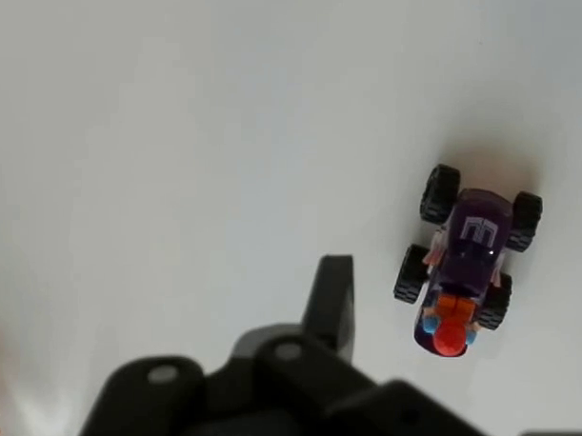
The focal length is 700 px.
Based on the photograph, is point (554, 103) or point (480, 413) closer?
point (554, 103)

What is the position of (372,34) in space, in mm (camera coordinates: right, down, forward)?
(38, -85, 318)

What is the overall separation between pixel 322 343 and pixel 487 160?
21.6cm

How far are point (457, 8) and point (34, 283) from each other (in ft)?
0.84

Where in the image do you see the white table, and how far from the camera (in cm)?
[180, 91], 34.7 cm

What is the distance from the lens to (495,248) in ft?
0.92

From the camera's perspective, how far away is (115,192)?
1.204ft

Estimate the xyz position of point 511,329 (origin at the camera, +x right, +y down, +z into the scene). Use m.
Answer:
(0.108, 0.055, 0.333)

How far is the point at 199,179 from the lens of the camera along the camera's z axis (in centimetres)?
35.5

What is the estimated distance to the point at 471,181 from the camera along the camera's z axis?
32.1 centimetres

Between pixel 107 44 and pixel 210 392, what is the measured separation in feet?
0.88

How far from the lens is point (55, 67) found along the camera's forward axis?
1.179ft

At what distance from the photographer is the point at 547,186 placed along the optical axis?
31.3 centimetres

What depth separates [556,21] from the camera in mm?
297

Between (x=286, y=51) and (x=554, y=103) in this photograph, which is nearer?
(x=554, y=103)

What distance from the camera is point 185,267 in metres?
0.37

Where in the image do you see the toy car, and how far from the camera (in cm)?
(471, 246), 28.2 cm

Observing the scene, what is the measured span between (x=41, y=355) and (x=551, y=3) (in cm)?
31.5

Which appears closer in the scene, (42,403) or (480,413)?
(480,413)
